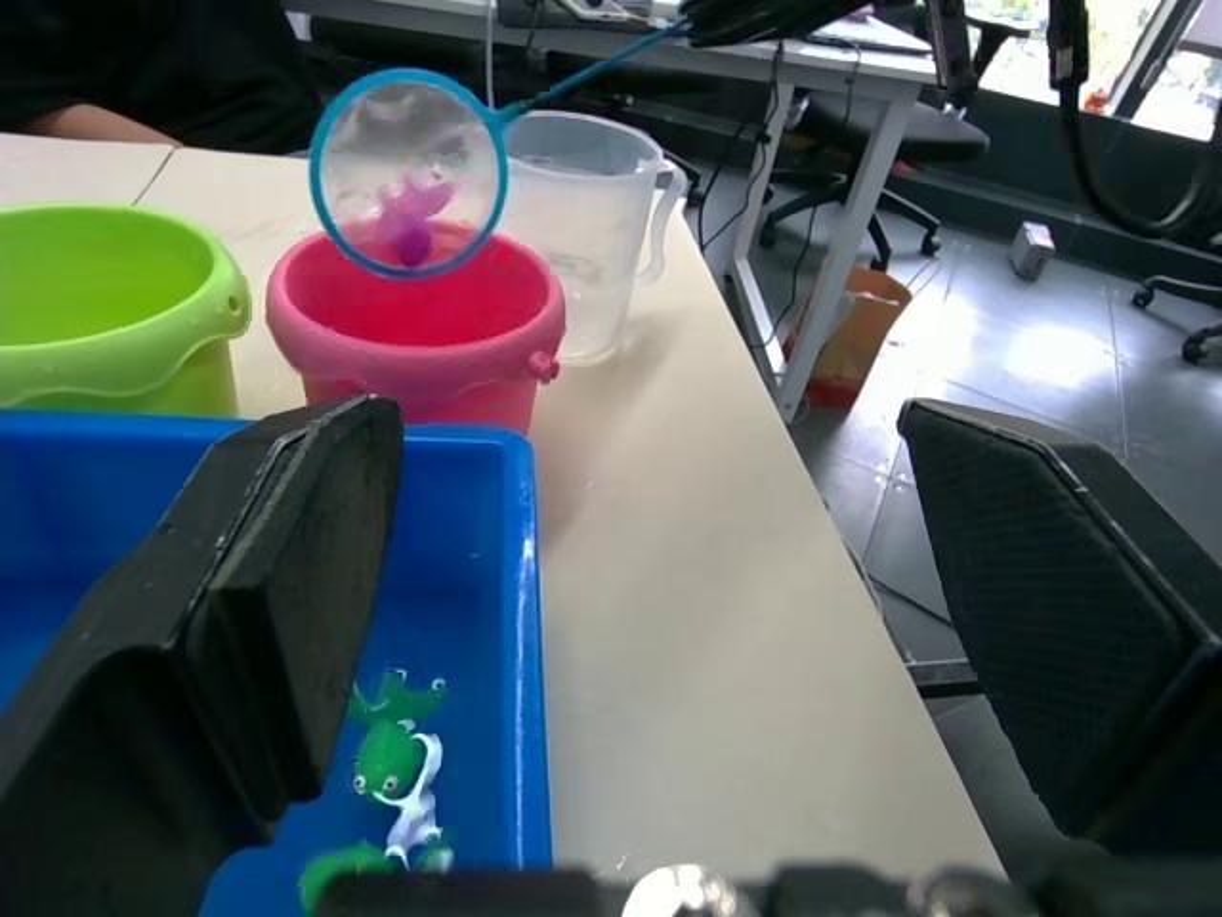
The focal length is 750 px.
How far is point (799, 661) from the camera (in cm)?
28.6
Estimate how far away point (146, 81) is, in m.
0.92
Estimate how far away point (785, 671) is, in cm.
28.1
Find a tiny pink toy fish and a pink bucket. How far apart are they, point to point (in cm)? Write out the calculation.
Tiny pink toy fish: at (405, 228), depth ≈ 26.9 cm
Pink bucket: at (451, 367), depth ≈ 25.0 cm
Difference across the image ≈ 5.7 cm
Depth difference = 26.9 − 25.0 = 1.9 cm
Total distance = √(difference across the image² + depth difference²) = √(5.7² + 1.9²) = 6.0 cm
